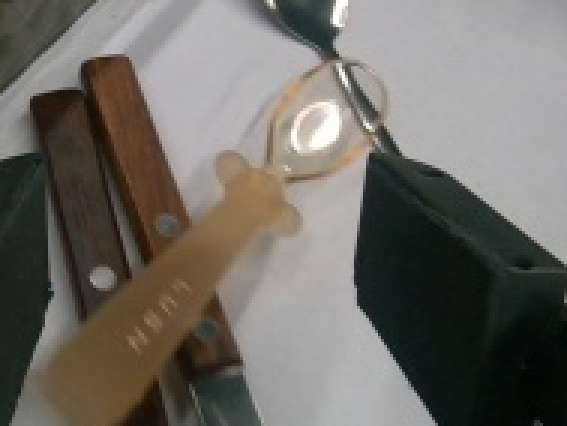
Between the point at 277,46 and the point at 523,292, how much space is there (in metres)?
0.159

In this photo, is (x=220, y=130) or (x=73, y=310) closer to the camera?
(x=73, y=310)

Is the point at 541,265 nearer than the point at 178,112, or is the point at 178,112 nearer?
the point at 541,265

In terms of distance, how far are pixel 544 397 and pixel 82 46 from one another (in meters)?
0.166

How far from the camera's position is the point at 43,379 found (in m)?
0.119

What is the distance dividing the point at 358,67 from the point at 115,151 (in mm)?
93

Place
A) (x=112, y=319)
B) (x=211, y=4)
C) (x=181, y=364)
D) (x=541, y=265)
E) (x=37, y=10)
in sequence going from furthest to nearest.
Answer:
(x=211, y=4)
(x=37, y=10)
(x=181, y=364)
(x=112, y=319)
(x=541, y=265)

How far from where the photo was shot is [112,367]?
0.405 ft

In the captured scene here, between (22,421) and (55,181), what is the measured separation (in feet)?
0.190

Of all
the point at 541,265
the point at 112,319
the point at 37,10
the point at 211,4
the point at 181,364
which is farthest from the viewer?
the point at 211,4

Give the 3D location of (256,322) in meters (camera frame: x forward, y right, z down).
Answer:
(0.164, -0.007, 0.027)

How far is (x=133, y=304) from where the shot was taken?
0.428ft

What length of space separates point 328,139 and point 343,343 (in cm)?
6.4

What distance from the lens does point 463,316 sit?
0.265 ft

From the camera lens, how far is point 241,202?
161 millimetres

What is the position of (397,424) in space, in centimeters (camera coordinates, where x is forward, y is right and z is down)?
(16.0, 2.4, 4.8)

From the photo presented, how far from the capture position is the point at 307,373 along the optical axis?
0.161 m

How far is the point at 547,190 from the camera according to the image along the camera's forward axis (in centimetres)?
21.2

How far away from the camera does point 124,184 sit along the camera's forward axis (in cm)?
16.4

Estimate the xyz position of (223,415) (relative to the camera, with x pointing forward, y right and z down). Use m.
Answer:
(0.144, -0.014, 0.043)

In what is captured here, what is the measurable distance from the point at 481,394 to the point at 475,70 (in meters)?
0.175

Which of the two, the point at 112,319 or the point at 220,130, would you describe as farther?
the point at 220,130

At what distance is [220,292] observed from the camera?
166 millimetres
